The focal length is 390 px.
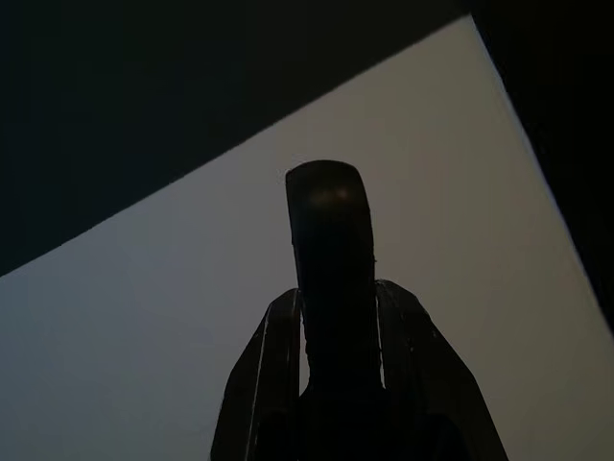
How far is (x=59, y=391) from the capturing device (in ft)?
1.06

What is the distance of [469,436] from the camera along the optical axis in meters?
0.06

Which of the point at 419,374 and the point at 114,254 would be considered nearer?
the point at 419,374

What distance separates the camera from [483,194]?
12.00 inches

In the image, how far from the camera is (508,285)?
1.047 feet

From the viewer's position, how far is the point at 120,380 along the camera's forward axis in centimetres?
32.2

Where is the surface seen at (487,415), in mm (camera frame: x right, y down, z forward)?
(33, 34, 67)

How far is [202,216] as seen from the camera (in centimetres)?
30.2

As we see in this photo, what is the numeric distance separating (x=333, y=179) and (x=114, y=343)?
307mm

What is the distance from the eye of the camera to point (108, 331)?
1.039 feet

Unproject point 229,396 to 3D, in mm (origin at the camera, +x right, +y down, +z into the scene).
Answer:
(-13, 32, 72)

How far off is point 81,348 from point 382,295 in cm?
31.1

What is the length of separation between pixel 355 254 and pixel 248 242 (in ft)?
0.77

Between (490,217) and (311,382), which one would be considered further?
(490,217)

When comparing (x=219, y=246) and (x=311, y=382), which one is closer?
(x=311, y=382)

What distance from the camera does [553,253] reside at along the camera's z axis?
0.32 metres

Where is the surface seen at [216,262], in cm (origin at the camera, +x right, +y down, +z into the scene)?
(-6.7, 3.0, 30.9)

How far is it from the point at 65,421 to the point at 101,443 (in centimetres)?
3.5

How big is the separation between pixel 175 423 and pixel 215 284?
126 mm

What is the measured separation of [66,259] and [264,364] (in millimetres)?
289

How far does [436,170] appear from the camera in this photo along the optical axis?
0.985 feet
